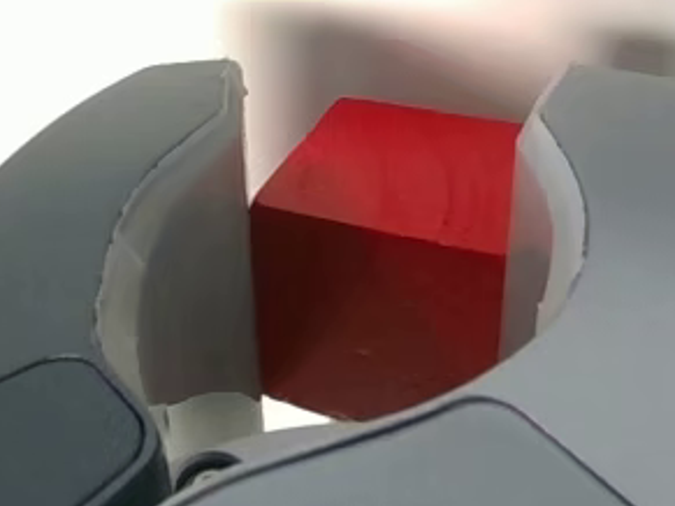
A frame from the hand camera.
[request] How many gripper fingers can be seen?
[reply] Two gripper fingers can be seen, one on each side.
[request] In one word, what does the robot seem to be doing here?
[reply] Grasping
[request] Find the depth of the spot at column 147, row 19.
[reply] 7.0 inches
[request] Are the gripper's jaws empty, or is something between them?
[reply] They have a red block between them.
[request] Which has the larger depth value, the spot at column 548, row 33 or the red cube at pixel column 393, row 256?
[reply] The spot at column 548, row 33
